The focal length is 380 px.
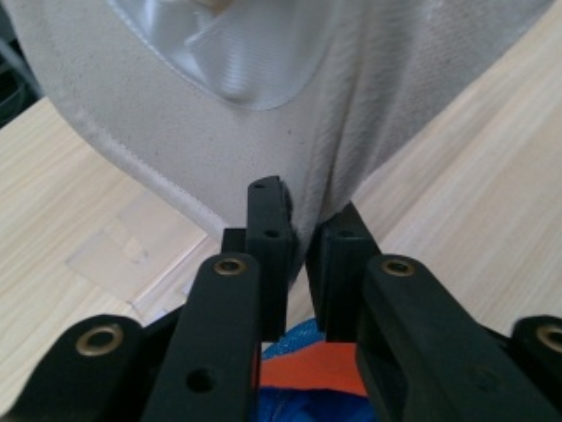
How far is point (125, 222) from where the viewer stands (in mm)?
220

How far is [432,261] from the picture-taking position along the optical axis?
226 mm

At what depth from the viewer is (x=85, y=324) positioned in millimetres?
62

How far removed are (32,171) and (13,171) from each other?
24mm

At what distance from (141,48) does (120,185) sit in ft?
0.578

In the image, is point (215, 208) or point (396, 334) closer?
point (396, 334)

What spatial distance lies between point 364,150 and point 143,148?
0.118 meters

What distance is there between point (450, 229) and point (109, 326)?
0.710 feet

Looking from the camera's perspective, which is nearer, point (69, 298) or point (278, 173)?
point (278, 173)

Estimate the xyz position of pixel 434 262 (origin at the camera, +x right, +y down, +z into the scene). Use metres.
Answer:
(0.090, 0.030, 0.225)

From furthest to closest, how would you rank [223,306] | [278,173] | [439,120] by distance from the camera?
1. [439,120]
2. [278,173]
3. [223,306]

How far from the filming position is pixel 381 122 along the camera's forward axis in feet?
0.265

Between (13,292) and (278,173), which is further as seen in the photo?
(13,292)

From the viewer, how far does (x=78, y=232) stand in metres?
0.293

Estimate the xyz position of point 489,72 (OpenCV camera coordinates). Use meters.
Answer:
(0.159, -0.106, 0.295)

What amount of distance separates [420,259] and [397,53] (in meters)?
0.177

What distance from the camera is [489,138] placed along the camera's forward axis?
26.4cm

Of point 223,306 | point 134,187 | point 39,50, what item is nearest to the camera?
point 223,306

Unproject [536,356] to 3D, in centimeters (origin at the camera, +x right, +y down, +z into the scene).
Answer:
(3.9, 2.2, 5.9)

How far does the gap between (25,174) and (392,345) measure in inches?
15.12

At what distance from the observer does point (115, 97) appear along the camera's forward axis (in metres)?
0.165

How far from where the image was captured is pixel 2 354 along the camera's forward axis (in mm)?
249

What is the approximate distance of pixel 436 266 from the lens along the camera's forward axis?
0.224 meters
